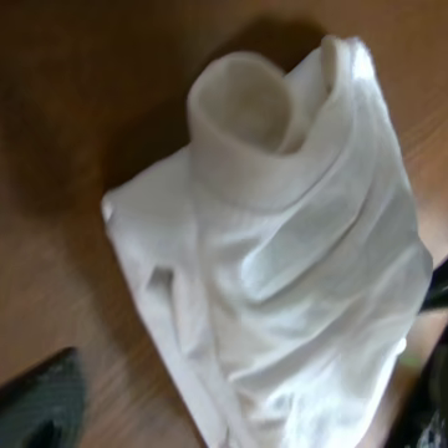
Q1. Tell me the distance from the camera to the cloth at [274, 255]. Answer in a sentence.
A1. The cloth at [274, 255] sits about 148 mm away.

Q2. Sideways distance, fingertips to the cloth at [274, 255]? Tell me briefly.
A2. Probably 5 mm to the right.

